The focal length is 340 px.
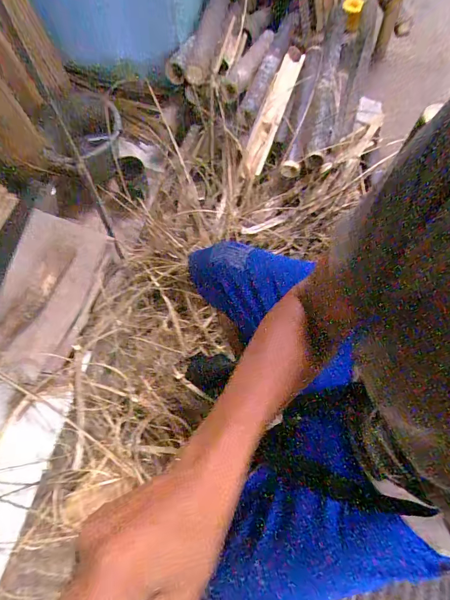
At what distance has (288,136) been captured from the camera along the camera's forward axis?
3.352 feet

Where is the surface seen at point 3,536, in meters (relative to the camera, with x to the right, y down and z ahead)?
(-0.513, 0.546, 0.792)

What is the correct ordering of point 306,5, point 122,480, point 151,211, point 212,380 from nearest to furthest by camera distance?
point 122,480, point 212,380, point 151,211, point 306,5

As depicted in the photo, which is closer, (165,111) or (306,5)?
(165,111)

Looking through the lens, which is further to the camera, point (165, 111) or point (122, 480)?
point (165, 111)

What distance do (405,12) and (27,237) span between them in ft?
4.959

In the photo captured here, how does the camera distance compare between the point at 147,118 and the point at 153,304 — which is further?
the point at 147,118

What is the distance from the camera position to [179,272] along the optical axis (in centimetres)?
96.2

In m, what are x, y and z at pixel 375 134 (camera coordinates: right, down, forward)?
(0.463, -0.508, 1.049)

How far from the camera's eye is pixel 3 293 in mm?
773

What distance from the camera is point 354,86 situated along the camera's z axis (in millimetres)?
1080

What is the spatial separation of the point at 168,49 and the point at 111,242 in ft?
1.862

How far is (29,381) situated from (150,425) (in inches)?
12.97

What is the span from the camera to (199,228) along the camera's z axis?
0.975 m

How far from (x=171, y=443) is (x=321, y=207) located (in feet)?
2.567

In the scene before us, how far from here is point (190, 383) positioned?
94.6 cm

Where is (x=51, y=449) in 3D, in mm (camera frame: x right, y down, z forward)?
(-433, 374, 855)

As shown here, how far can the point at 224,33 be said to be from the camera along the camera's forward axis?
107.0 centimetres

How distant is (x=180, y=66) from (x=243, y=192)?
452 mm

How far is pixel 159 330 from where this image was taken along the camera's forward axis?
963mm

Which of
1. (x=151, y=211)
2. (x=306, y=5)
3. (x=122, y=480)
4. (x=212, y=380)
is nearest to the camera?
(x=122, y=480)

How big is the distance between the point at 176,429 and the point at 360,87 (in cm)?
119.4

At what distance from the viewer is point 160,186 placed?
105.3 cm
